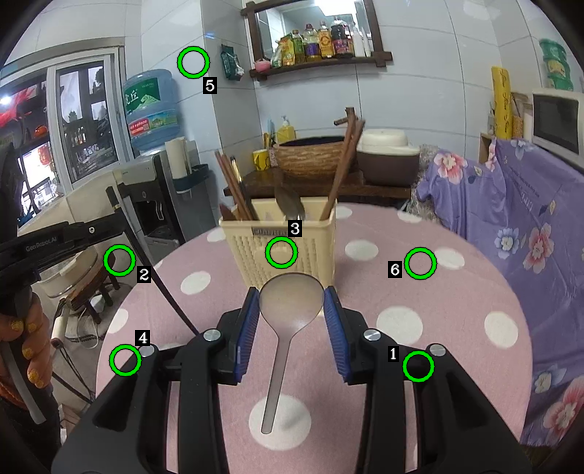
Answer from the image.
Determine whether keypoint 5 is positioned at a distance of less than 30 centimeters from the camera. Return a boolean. false
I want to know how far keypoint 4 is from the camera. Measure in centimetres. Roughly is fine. Close to 25 centimeters.
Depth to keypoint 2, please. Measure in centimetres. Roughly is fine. Roughly 91 centimeters.
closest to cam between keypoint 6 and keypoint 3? That's keypoint 3.
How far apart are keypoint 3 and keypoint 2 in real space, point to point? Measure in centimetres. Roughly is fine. My estimate is 110 centimeters.
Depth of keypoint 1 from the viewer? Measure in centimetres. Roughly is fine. Close to 6 centimeters.
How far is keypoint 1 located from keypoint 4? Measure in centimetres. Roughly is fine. About 41 centimeters, straight-line.
